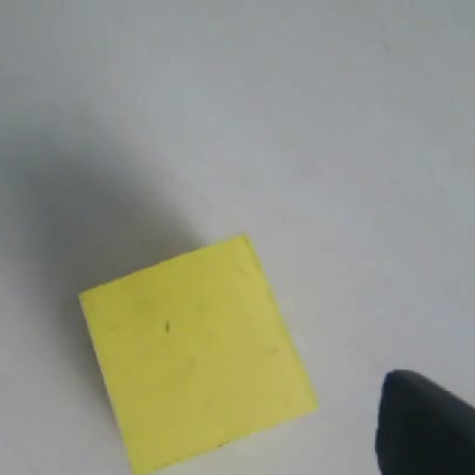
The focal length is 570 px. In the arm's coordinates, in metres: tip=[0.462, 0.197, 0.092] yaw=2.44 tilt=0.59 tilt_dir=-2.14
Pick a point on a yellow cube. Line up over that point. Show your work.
Yellow cube: at (201, 367)
Spot straight below the gripper: (185, 408)
Error right in the picture ≈ 0.005 m
Error up in the picture ≈ 0.012 m
Picture right, in the arm's axes = (cos(yaw), sin(yaw)) = (cos(2.44), sin(2.44)) = (-0.764, 0.645)
Picture up, in the arm's axes = (-sin(yaw), cos(yaw)) = (-0.645, -0.764)
Move = error right × picture right + error up × picture up = 0.005 × (-0.764, 0.645) + 0.012 × (-0.645, -0.764) = (-0.012, -0.006) m
Goal = tip + move = (0.462, 0.197) + (-0.012, -0.006) = (0.450, 0.191) m
Length of the move = √((-0.012)² + (-0.006)²) = 0.013 m
Already lined up (within 0.02 m)? 0.013 < 0.02, so yes
